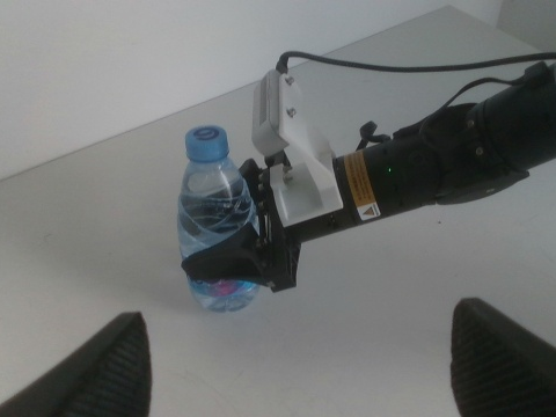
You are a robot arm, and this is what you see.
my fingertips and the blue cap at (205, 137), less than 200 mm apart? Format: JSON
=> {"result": false}
